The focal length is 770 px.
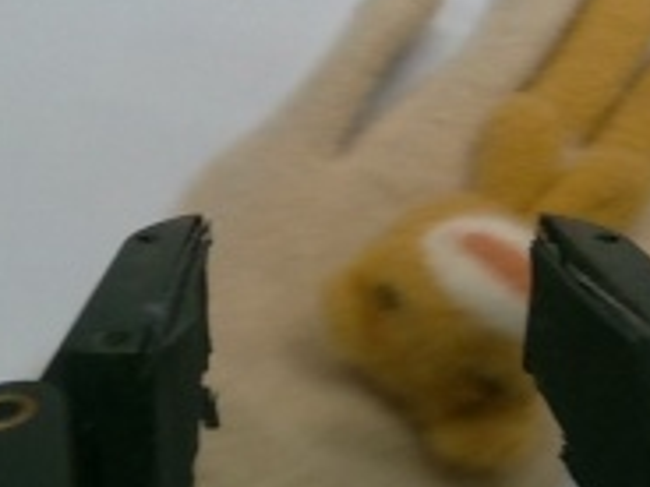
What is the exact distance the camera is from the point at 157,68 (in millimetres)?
193

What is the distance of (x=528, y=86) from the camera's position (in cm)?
18.9

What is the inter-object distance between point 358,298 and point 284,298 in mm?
16

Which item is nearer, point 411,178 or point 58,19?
point 411,178

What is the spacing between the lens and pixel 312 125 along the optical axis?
7.16 inches

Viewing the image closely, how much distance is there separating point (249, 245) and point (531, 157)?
66mm

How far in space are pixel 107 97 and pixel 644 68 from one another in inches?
5.30

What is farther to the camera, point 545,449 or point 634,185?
point 634,185

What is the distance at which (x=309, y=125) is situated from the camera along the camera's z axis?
0.597ft

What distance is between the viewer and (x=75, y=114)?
18.4cm

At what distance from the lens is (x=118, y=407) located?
2.77 inches

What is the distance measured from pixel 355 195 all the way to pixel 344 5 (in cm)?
6.6

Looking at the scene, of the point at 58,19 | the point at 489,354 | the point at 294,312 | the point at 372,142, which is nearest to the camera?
the point at 489,354

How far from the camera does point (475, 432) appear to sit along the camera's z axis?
0.14 meters

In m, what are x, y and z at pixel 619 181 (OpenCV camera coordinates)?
(0.065, -0.014, 0.171)

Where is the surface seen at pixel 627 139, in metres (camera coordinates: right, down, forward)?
(0.070, -0.024, 0.180)

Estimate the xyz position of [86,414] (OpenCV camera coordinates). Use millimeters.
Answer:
(-22, 16, 70)

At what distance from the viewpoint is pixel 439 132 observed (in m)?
0.18

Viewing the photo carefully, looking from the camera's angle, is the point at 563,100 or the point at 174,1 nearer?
the point at 563,100

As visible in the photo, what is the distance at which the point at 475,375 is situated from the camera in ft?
0.46

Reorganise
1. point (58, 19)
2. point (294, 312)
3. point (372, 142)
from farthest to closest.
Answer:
point (58, 19)
point (372, 142)
point (294, 312)

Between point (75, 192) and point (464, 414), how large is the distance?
0.317 ft

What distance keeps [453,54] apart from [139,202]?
91mm
